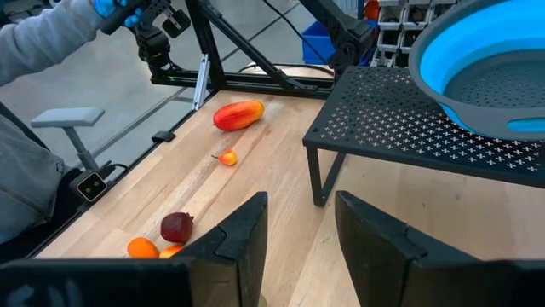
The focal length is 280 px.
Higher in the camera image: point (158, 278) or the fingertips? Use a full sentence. The fingertips are higher in the camera image.
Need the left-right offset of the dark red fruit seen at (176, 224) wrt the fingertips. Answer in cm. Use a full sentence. Measured sideways from the fingers, the position of the dark red fruit seen at (176, 224) is 16.3 cm left.
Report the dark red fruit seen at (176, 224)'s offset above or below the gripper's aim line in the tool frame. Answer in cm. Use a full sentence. The TCP, moving up or down in the gripper's own frame to center on the dark red fruit seen at (176, 224), needs to go 19.3 cm down.
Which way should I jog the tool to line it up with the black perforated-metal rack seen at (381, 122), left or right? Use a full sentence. Relative to the gripper, the black perforated-metal rack seen at (381, 122) is on the right.
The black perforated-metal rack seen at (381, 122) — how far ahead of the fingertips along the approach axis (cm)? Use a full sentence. Moving straight along its axis, the tool tip reaches the level of the black perforated-metal rack seen at (381, 122) after 27.5 cm.
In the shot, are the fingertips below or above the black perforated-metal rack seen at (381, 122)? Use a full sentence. In the shot, the fingertips are below the black perforated-metal rack seen at (381, 122).
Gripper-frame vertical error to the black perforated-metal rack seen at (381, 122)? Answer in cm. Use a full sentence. In gripper coordinates, the vertical correction needed to align with the black perforated-metal rack seen at (381, 122) is 3.4 cm down.
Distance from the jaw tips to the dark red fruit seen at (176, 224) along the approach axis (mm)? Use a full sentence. The forward offset of the dark red fruit seen at (176, 224) from the gripper's fingertips along the tool axis is 266 mm.
